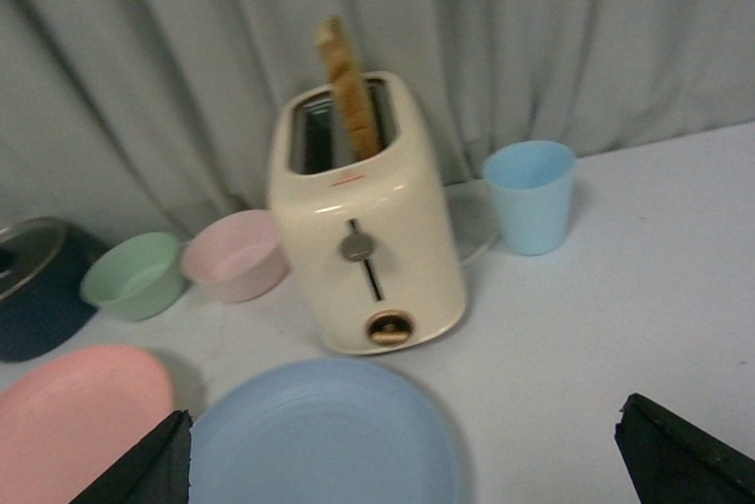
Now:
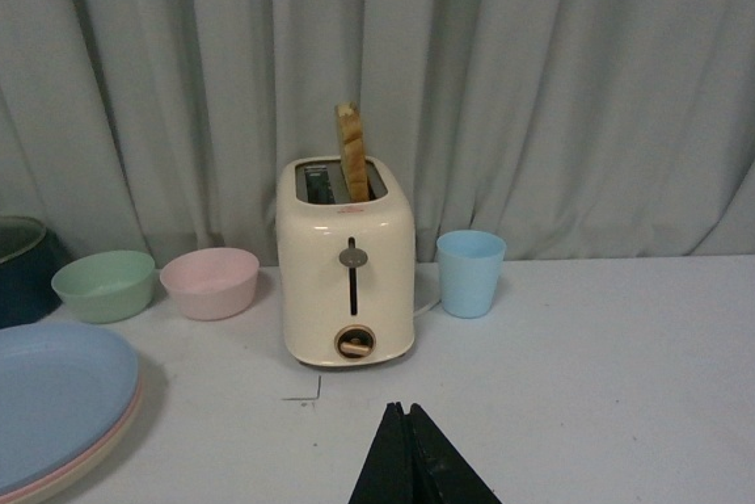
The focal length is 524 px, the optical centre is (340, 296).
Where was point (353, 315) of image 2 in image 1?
[379, 301]
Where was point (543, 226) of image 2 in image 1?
[633, 105]
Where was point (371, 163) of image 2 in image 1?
[382, 82]
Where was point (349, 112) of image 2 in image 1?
[330, 37]
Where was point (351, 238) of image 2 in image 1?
[353, 219]
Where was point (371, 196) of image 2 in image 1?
[380, 141]
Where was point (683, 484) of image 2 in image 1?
out of view
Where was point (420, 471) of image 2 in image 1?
on the gripper
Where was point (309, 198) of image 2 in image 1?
[308, 160]
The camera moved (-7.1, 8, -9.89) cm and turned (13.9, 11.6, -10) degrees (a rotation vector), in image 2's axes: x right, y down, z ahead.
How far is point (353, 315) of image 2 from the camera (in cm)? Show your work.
In image 1: (379, 301)
Lens distortion: small
With the camera's turn undone = (379, 301) rotated by (-13.9, -11.6, 10) degrees = (259, 429)
Shift in y = 429 - 315 = 114 px
Pixels from centre = 429 - 296 = 133 px
Depth = (focal length * move down - pixels from centre * move ahead) / shift = (524 * 8 - 133 * (-9.89)) / 114 = (4192 - (-1315.37)) / 114 = 5507.37 / 114 = 48.3 cm
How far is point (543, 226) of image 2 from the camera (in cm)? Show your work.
In image 1: (633, 105)
Lens distortion: small
With the camera's turn undone = (633, 105) rotated by (-13.9, -11.6, 10) degrees = (511, 287)
Shift in y = 287 - 226 = 61 px
Pixels from centre = 287 - 296 = -9 px
Depth = (focal length * move down - pixels from centre * move ahead) / shift = (524 * 8 - (-9) * (-9.89)) / 61 = (4192 - 89.01) / 61 = 4102.99 / 61 = 67.3 cm
